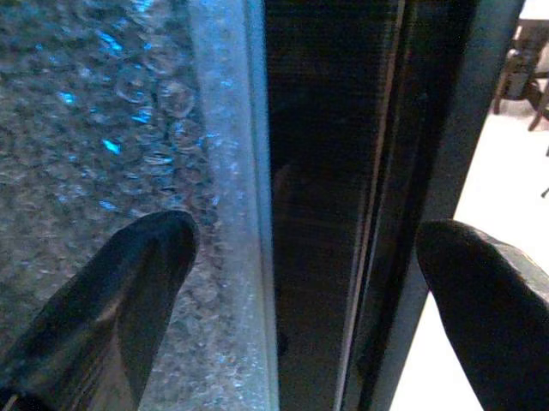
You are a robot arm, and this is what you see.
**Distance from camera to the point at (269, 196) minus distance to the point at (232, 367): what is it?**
-1.7 inches

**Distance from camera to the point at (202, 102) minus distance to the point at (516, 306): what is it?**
1.1 inches

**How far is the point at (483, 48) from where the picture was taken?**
3.6 inches

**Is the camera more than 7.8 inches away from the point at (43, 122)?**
no

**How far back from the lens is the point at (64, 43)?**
3.1 inches

